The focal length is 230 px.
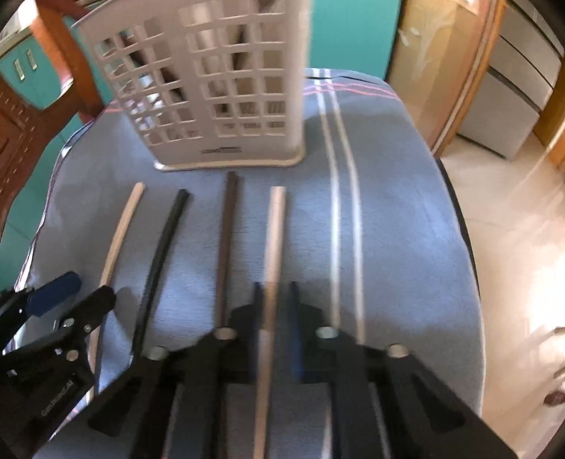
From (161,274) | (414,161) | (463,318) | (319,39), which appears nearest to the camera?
(463,318)

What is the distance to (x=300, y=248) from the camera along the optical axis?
0.443 feet

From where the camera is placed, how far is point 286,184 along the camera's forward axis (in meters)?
0.161

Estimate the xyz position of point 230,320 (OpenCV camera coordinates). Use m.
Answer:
(-0.022, 0.038, 0.090)

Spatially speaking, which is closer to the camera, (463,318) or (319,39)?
(463,318)

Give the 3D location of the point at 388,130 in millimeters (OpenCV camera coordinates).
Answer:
(95, -88, 176)

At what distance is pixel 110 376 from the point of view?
0.093 meters

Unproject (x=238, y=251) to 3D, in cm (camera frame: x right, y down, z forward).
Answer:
(-2.7, 1.3, 13.7)

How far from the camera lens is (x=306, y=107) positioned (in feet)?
0.660

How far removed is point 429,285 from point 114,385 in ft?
0.509

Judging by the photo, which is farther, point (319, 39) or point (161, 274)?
point (319, 39)

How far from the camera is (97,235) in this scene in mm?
143

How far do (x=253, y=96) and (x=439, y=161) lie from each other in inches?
40.01

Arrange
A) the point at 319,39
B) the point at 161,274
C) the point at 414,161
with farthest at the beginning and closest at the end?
the point at 319,39 > the point at 414,161 > the point at 161,274

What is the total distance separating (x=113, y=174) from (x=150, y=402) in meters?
0.207

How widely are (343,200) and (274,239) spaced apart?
52mm

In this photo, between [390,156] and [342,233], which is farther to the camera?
[390,156]

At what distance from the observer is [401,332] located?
0.101 meters

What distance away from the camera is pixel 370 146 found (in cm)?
16.7

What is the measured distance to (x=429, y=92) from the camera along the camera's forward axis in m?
0.564

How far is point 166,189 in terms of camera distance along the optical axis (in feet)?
0.540

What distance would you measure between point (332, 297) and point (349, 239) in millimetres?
36

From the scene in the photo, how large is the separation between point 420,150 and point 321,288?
14.5 centimetres
